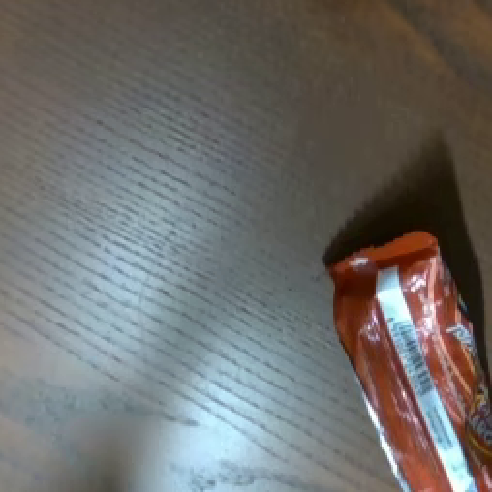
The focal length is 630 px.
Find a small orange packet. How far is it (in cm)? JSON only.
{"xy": [399, 312], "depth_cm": 23.2}
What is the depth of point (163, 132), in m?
0.242
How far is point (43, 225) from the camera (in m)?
0.267
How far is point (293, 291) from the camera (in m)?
0.264
